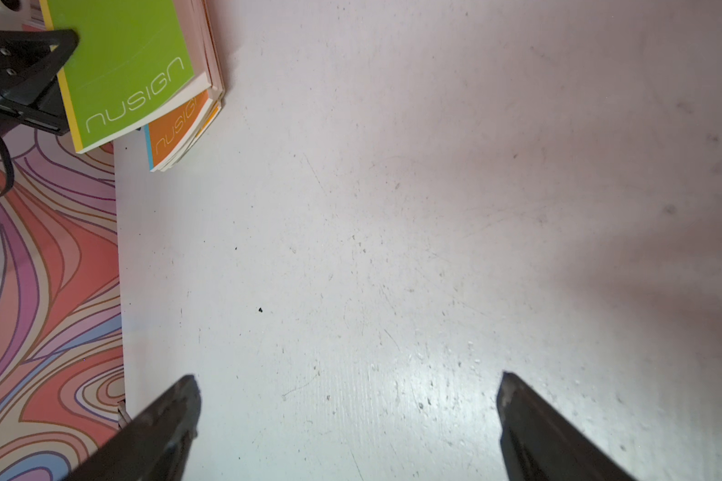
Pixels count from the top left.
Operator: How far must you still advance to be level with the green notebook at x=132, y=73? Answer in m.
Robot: 0.246
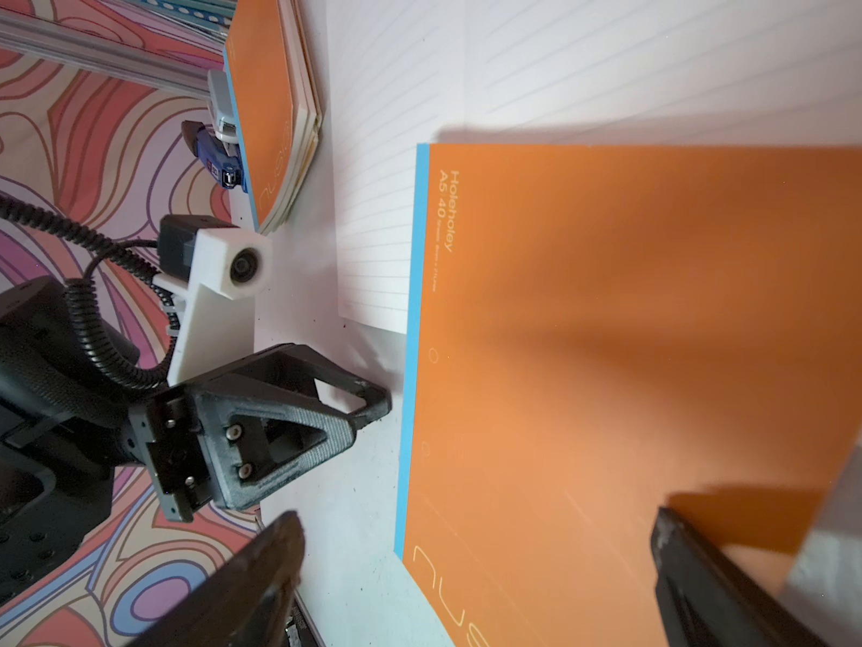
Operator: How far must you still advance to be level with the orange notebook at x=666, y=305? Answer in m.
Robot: 0.023
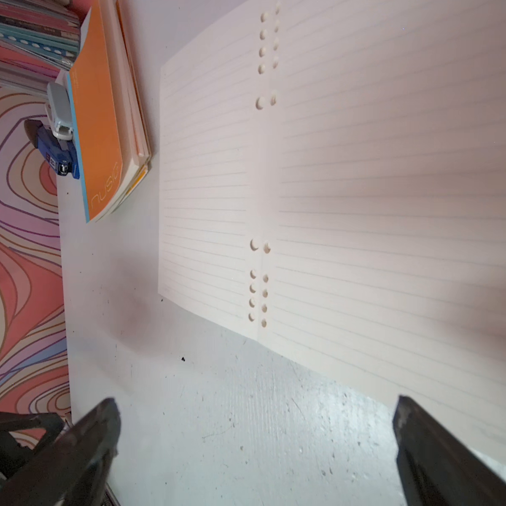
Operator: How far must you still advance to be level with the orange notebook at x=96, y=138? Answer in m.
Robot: 0.309
